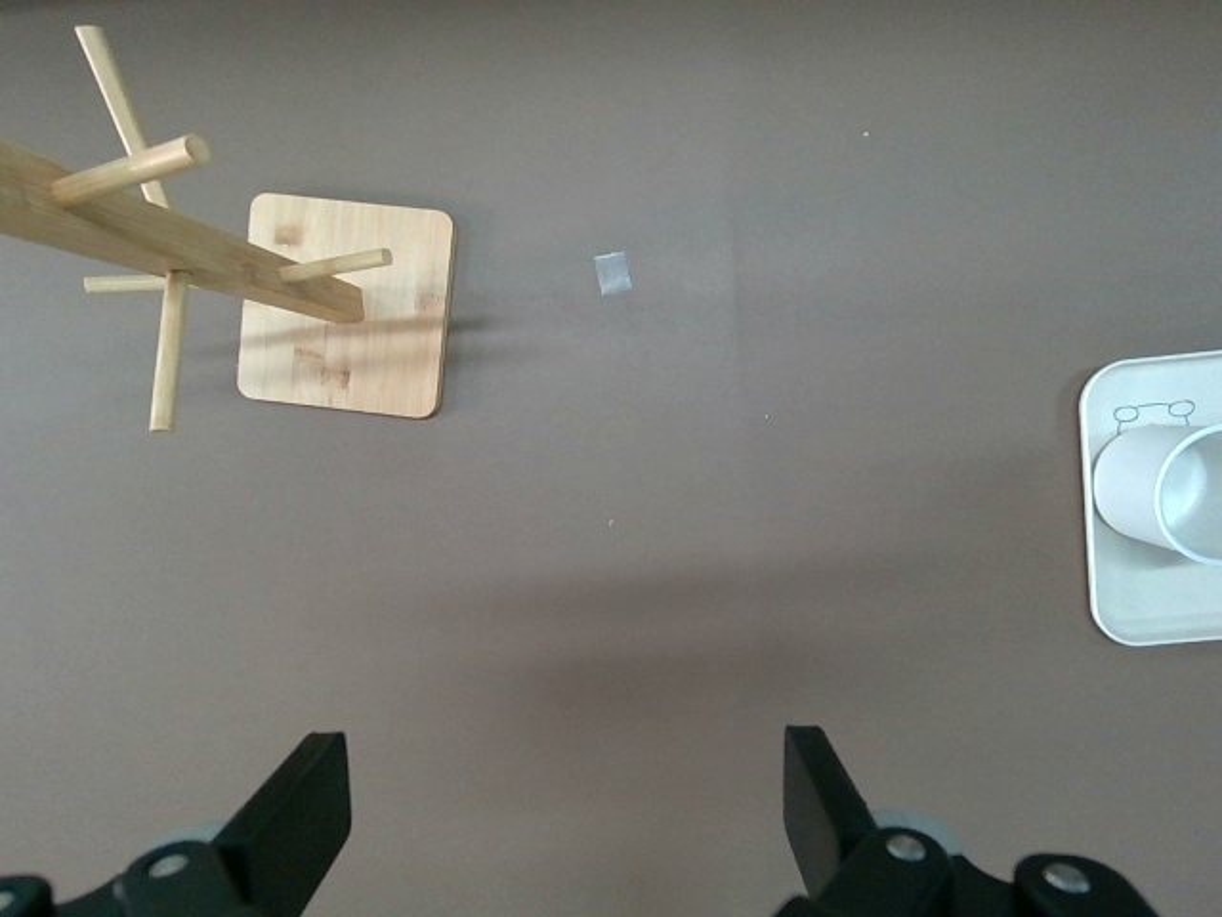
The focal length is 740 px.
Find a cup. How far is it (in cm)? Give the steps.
Pixel: (1156, 472)
Edge pixels: (1158, 426), (1158, 545)
Size in pixels = 545 − 426 = 119 px
Real size ≈ 8.4 cm
Distance from the camera = focal length × real size ÷ size in pixels = 740 × 8.4 ÷ 119 = 52.2 cm
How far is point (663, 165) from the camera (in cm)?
56.1
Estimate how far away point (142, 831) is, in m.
0.626
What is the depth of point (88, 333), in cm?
59.4
